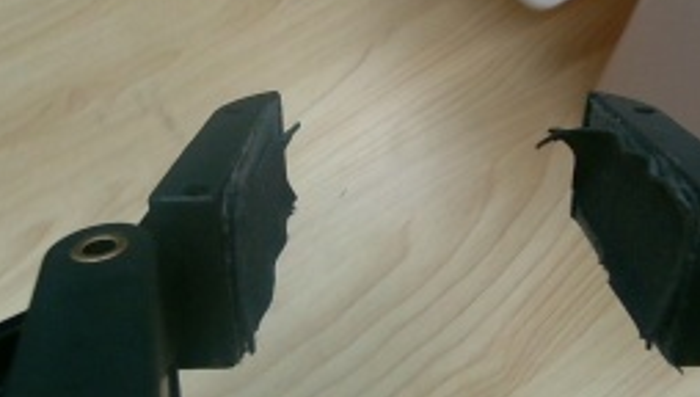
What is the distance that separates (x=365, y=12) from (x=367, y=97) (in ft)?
0.199

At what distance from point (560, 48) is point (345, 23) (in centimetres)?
12.3

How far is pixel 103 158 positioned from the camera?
299 millimetres

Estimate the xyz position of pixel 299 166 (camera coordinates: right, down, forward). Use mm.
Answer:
(-24, -16, 295)

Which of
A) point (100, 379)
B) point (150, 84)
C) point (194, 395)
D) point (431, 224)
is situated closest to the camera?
point (100, 379)

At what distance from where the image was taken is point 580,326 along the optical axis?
25.7cm

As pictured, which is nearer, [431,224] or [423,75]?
[431,224]

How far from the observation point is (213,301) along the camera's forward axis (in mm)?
82

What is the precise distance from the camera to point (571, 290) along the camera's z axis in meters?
0.264

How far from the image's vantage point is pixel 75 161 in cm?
29.8

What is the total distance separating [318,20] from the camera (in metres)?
0.338

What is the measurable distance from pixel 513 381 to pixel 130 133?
0.705 feet

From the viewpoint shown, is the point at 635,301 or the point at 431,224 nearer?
the point at 635,301

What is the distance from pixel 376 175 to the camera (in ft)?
0.958

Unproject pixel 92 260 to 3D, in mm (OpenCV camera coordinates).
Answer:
(-30, 7, 72)

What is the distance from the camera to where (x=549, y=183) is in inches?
11.35

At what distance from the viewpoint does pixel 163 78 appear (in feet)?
1.050

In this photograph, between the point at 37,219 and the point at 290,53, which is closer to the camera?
the point at 37,219

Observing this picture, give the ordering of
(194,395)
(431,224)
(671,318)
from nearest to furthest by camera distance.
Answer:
(671,318) → (194,395) → (431,224)

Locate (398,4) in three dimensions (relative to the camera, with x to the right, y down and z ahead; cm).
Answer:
(2.9, -11.4, 34.3)

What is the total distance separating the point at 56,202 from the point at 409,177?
166 millimetres

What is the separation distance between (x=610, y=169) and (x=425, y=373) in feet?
0.568

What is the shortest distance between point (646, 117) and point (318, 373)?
188 millimetres
